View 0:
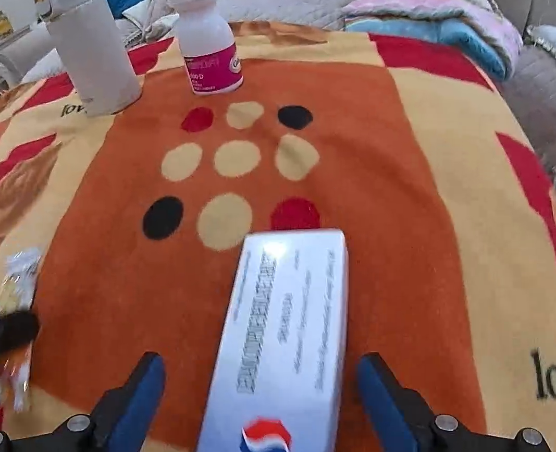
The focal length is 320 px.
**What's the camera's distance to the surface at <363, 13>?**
about 70.2 centimeters

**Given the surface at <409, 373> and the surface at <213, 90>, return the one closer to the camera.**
the surface at <409, 373>

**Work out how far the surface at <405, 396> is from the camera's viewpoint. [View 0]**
about 7.9 centimeters

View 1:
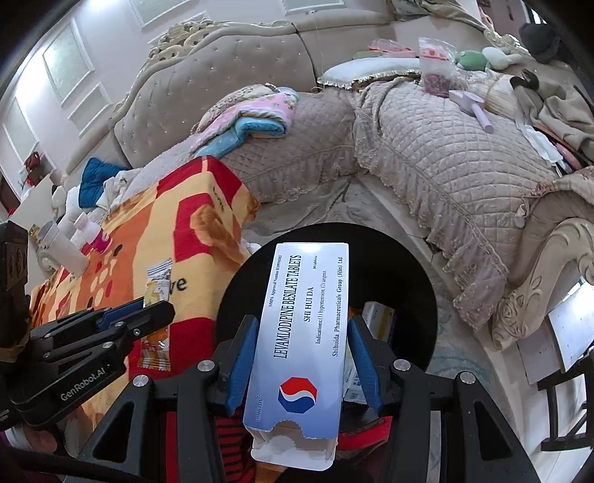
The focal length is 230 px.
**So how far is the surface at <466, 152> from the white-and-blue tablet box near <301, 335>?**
about 58.0 centimeters

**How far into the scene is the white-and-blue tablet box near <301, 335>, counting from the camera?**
about 10.9 centimeters

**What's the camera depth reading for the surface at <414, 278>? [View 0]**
about 14.0 centimeters

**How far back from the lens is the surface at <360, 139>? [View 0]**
about 20.5 centimeters

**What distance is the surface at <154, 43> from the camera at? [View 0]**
about 42.3 centimeters

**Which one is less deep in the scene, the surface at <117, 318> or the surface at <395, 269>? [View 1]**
the surface at <117, 318>

